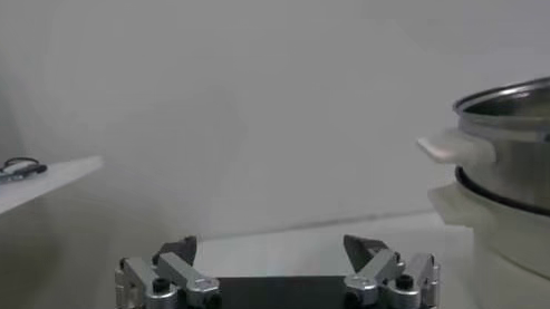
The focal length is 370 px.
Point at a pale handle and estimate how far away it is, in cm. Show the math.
Pixel: (453, 147)
Edges: (420, 147), (492, 147)
Apparent size = 492 - 420 = 72 px
True size ≈ 6.1 cm
Depth = focal length · true size / apparent size = 370 · 6.1 / 72 = 31.3 cm
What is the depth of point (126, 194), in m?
0.73
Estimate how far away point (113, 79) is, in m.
0.68
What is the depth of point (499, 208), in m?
0.30
